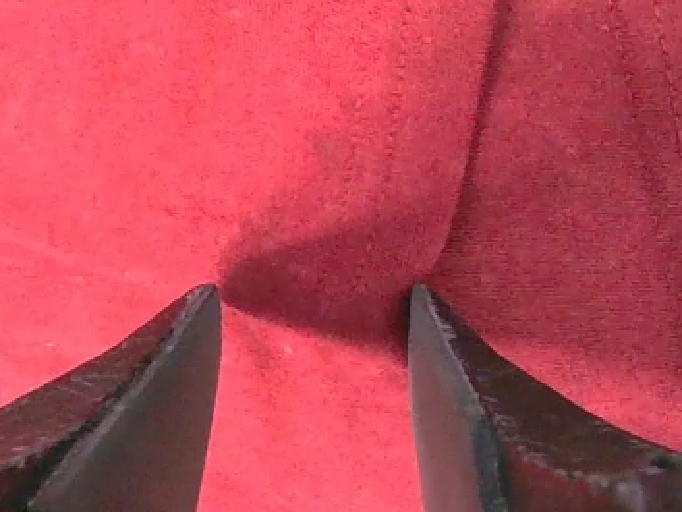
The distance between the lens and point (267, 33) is 0.138m.
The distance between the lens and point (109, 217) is 0.171m.
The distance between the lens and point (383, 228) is 0.149m.
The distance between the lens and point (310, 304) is 0.163m.
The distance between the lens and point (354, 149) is 0.144m.
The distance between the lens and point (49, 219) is 0.178m.
